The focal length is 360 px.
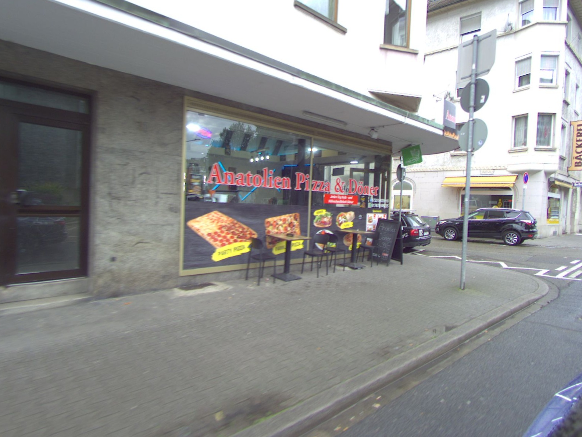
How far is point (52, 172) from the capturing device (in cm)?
462

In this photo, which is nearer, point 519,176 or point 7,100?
point 7,100

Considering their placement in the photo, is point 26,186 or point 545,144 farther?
point 545,144

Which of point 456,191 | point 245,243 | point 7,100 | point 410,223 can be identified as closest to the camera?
point 7,100

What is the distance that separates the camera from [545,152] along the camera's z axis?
20078 millimetres

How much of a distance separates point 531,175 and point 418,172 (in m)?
6.58

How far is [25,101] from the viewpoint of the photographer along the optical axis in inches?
171

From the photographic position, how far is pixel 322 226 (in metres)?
7.74

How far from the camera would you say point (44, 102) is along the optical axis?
4501mm

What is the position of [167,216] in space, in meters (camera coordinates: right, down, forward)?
(-1.85, -0.02, 5.38)

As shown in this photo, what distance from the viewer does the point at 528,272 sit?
9.70m

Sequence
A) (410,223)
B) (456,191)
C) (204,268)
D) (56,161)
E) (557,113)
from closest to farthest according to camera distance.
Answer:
(56,161), (204,268), (410,223), (557,113), (456,191)

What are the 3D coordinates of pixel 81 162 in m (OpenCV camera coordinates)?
(-2.87, -0.73, 4.84)

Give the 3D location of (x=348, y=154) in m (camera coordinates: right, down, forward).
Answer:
(1.57, -1.71, 10.19)

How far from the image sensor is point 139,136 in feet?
16.5

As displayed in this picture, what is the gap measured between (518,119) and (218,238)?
2141 centimetres

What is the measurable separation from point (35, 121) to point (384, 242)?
7183 millimetres

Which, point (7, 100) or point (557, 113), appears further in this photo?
point (557, 113)

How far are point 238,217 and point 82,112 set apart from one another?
277 centimetres

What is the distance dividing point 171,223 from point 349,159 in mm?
7080

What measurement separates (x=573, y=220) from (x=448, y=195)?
10356mm

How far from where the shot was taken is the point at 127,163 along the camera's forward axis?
495cm

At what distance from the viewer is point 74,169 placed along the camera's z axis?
483 centimetres
